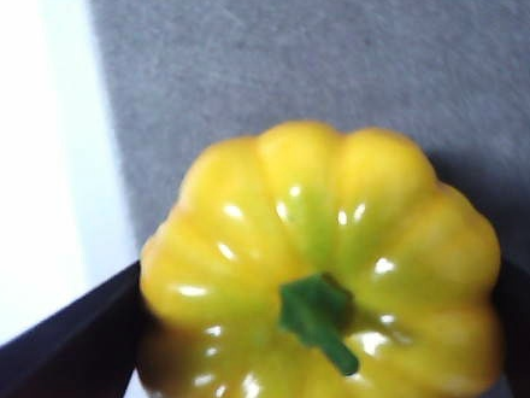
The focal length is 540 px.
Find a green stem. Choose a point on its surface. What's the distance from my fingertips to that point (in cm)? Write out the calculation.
Where the fingertips would meet: pixel (321, 277), depth: about 12.3 cm
Green stem: pixel (316, 305), depth: about 9.2 cm
Forward = object depth - fingertip depth = 9.2 - 12.3 = -3.1 cm
Right of the fingertips: about -0.1 cm
Down from the fingertips: about -0.3 cm
Distance = sqrt(forward^2 + right^2 + down^2) = sqrt((-3.1)^2 + (-0.1)^2 + (-0.3)^2) = 3.1 cm
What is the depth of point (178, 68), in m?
0.163
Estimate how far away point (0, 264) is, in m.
0.167
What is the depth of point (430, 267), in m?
0.096
